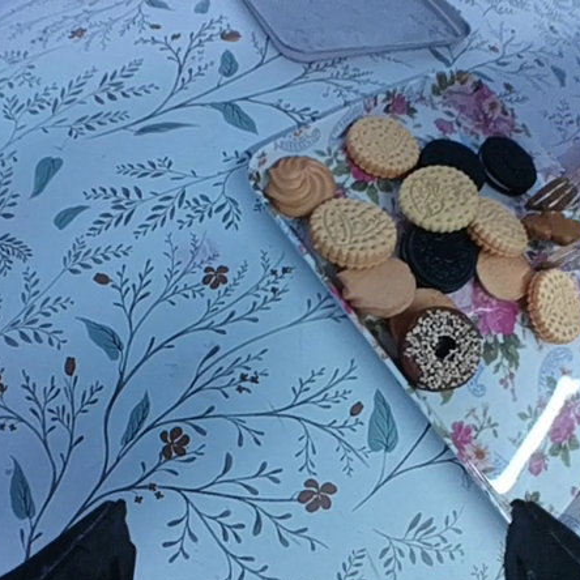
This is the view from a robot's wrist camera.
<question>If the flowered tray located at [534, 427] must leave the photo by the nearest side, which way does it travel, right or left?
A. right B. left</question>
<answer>A.</answer>
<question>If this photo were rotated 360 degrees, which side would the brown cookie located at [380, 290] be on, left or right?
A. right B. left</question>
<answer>A.</answer>
